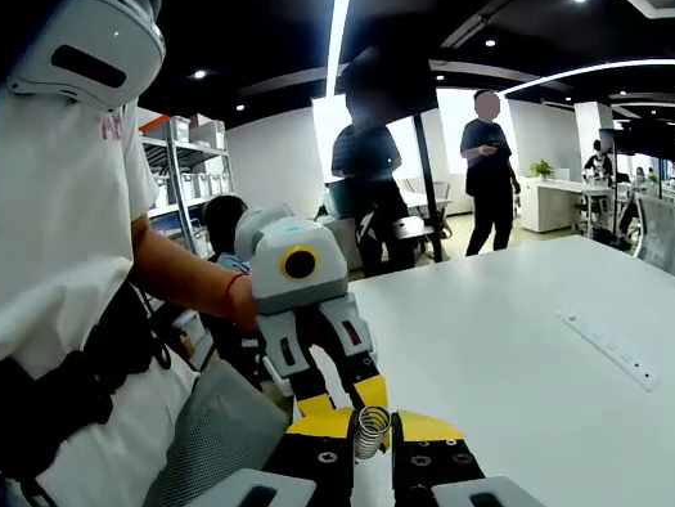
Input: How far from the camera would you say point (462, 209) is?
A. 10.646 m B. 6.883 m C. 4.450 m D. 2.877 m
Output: C
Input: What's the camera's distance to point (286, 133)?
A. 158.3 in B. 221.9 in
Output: A
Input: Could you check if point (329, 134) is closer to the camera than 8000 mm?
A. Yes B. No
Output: A
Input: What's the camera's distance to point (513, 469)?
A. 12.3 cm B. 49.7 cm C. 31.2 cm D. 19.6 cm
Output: D
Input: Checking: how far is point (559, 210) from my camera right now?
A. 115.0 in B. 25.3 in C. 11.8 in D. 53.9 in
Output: A
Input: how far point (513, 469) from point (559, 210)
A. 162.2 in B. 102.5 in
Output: A
